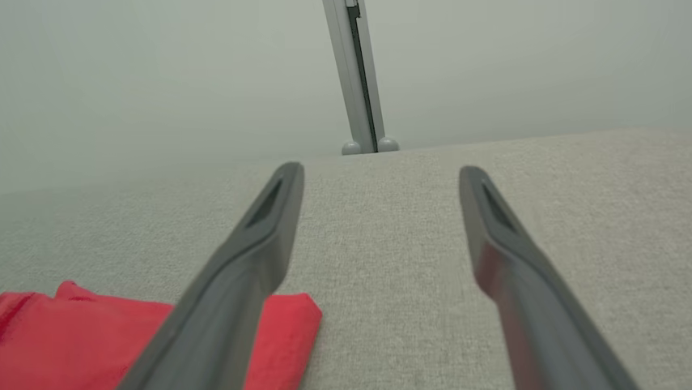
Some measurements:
If you stretched a string from the point at [390, 238] straight to the point at [317, 32], how long would it be?
1: 46 centimetres
2: 13 centimetres
3: 25 centimetres
Answer:
1
From the camera, how far is the point at [390, 238]?
1: 58 centimetres
2: 31 centimetres
Answer:
2
Compute the norm of the vector from the point at [545, 125] to the point at [113, 336].
1: 38 centimetres
2: 117 centimetres
3: 67 centimetres
4: 22 centimetres
Answer:
3
